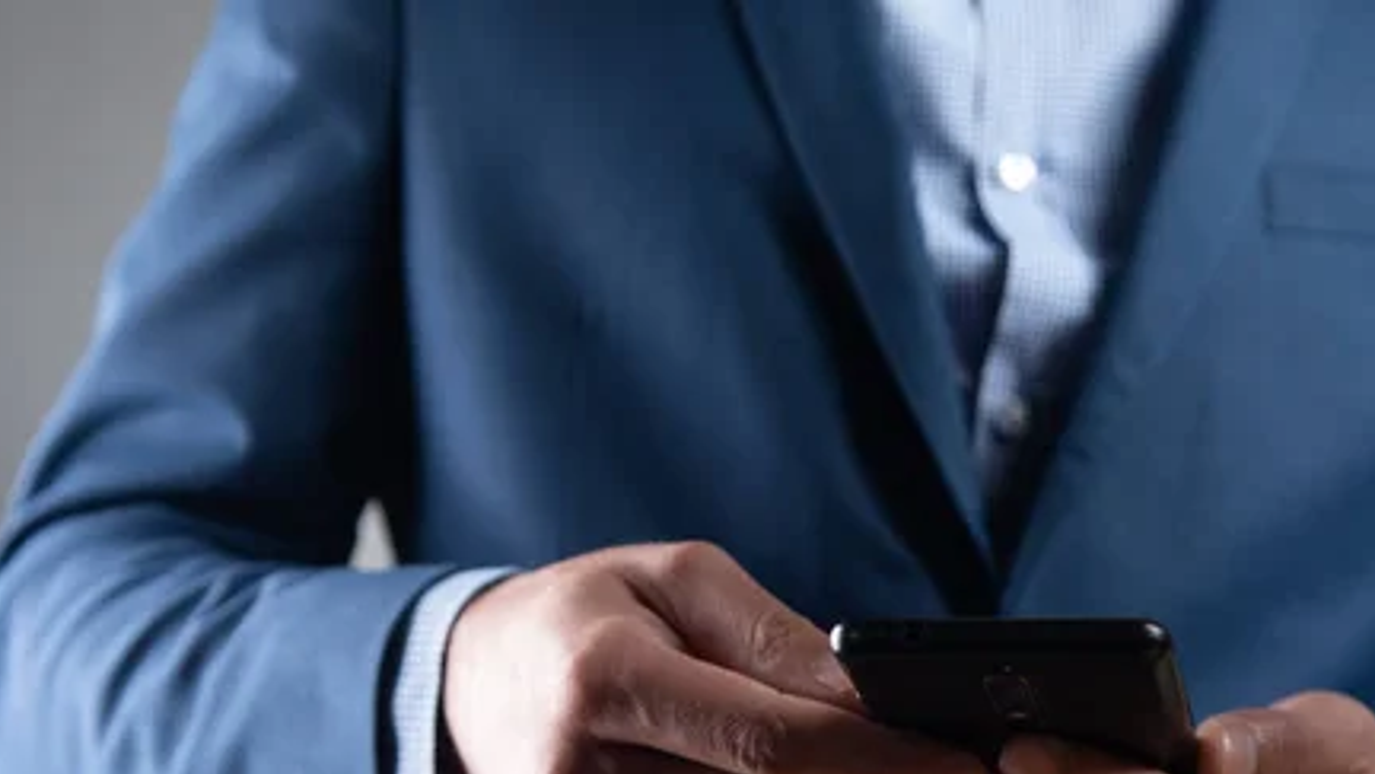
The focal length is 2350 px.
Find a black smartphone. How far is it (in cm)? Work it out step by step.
Location: (1026, 683)
Opposite edges: (838, 657), (1188, 705)
Apparent span = √((1188 − 838)² + (705 − 657)²) = 353 px
Real span ≈ 11.8 cm
Distance from the camera = focal length × real span ÷ apparent span = 2350 × 11.8 ÷ 353 = 78.6 cm
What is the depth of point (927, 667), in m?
0.78
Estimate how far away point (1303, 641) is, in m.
1.13
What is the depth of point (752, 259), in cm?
109.5
